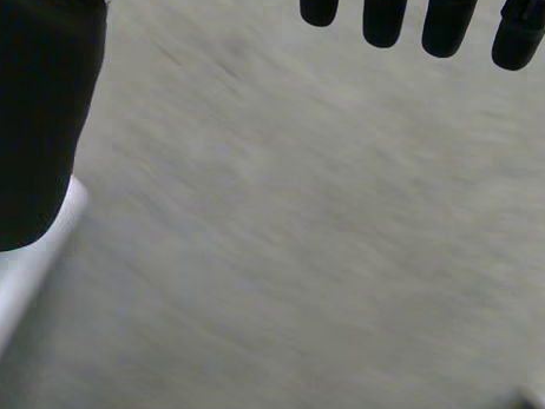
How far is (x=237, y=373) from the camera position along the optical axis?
32.35 inches

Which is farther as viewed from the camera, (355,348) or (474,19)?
(355,348)

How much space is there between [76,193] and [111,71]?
168 mm

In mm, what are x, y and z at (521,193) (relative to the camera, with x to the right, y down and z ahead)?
(425, -18, 768)

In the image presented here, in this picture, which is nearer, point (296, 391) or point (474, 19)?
point (474, 19)

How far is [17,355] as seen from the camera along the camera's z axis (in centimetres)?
74.5

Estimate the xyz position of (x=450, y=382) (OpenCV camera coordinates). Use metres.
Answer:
(0.356, 0.357, 0.906)

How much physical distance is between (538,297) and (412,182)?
0.379 metres

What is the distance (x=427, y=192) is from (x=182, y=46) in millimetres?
433

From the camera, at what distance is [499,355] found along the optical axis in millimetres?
899

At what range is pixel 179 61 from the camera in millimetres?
619

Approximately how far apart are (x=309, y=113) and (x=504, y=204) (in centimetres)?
38.0

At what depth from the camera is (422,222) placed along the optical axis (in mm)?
761

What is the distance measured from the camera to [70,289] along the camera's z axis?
2.352 feet

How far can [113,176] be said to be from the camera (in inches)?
26.08

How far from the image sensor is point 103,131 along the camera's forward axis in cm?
63.8

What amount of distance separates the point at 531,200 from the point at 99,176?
0.697 meters

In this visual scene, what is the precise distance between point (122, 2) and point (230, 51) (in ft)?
0.470

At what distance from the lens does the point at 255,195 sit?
2.305ft

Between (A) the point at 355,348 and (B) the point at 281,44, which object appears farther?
(A) the point at 355,348

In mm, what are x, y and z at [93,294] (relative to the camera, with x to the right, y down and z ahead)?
(-274, 138, 725)
